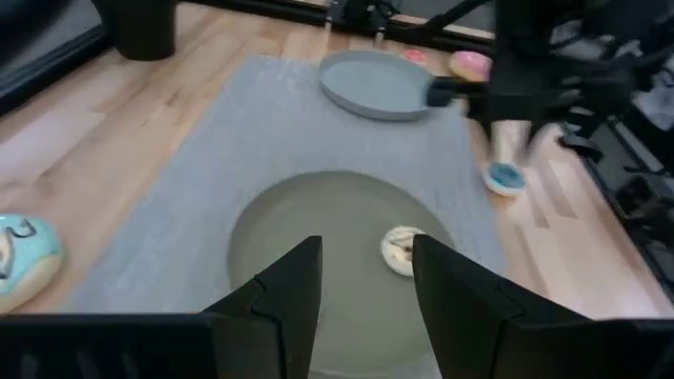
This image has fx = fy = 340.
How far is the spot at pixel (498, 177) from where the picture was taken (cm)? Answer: 41 centimetres.
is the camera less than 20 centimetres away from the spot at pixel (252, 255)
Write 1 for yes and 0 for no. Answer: 0
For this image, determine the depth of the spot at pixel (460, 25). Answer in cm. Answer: 82 centimetres.
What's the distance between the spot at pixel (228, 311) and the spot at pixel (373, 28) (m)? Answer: 0.73 metres.
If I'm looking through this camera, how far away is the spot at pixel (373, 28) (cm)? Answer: 69 centimetres.
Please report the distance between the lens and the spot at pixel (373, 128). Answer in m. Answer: 0.47 metres.
